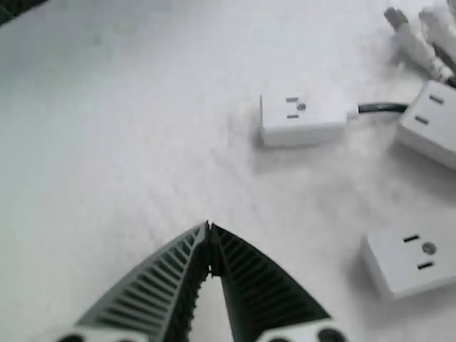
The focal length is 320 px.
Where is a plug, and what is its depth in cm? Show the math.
Position in the image: (409, 260)
Opposite edges: (405, 227), (416, 292)
Size in the image = √((416 − 405)² + (292 − 227)²) = 66 px
Actual size ≈ 2.9 cm
Depth = focal length × actual size ÷ size in the image = 320 × 2.9 ÷ 66 = 14.1 cm
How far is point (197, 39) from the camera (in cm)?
27.8
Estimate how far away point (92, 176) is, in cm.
26.0
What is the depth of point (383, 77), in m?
0.204
